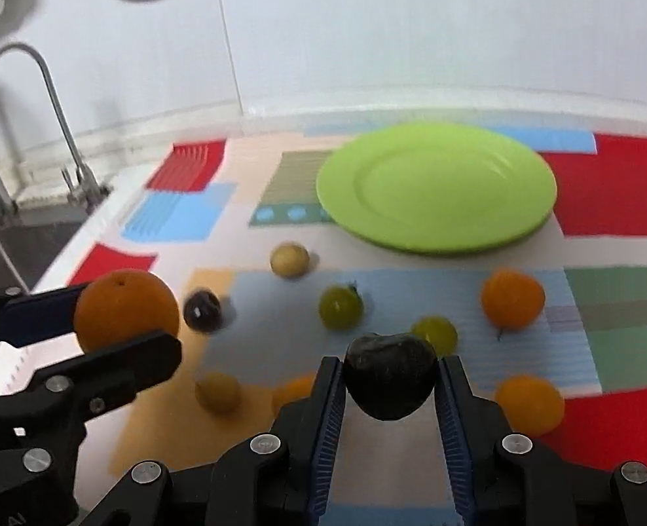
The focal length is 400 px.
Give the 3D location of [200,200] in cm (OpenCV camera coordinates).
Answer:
(-13.4, -6.6, 41.8)

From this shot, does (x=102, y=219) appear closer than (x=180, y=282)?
No

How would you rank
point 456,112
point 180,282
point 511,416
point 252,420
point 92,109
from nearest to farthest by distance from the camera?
point 511,416 → point 252,420 → point 180,282 → point 456,112 → point 92,109

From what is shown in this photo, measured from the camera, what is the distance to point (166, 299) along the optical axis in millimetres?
133

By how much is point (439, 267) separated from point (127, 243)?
300 mm

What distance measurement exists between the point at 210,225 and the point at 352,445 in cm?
25.5

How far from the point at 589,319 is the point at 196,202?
381 mm

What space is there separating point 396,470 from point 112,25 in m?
0.58

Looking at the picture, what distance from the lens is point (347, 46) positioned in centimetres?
40.4

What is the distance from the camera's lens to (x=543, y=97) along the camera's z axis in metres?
0.39

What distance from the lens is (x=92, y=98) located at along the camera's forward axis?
1.636 feet

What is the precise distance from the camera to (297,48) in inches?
16.34

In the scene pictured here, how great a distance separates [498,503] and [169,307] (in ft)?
0.38

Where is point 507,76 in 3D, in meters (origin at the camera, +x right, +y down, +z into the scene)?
(0.201, -0.214, 0.387)

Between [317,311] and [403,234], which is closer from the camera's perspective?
[317,311]

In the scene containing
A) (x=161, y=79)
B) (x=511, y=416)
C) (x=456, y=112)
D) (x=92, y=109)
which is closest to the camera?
(x=511, y=416)

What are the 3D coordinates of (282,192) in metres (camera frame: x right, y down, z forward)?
(-0.042, -0.070, 0.400)

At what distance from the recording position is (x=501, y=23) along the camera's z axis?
1.138 feet

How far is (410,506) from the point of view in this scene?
0.553 feet

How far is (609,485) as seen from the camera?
0.06 m

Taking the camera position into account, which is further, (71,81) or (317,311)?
(71,81)

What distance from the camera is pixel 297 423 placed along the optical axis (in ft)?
0.28

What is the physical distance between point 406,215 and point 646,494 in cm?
29.8
